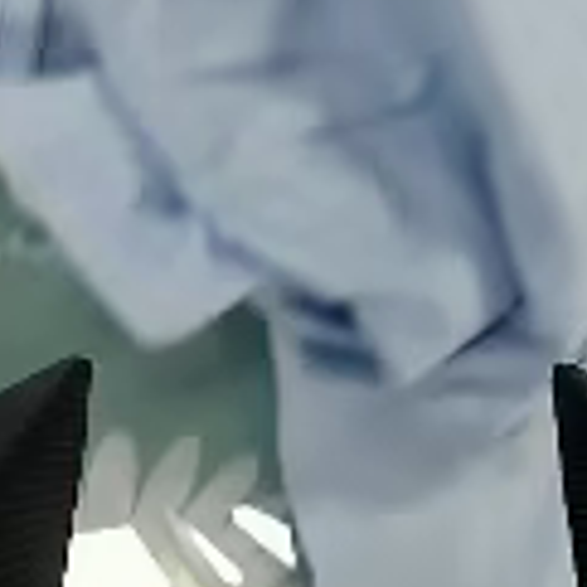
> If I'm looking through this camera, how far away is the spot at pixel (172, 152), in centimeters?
approx. 29.1 cm
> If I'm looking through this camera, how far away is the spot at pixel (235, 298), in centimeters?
approx. 31.2 cm
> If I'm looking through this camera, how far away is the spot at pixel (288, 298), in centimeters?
approx. 32.1 cm
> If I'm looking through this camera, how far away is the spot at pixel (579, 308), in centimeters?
approx. 39.2 cm
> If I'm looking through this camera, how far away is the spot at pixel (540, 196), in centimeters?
approx. 36.9 cm
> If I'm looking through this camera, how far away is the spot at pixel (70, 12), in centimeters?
approx. 26.9 cm
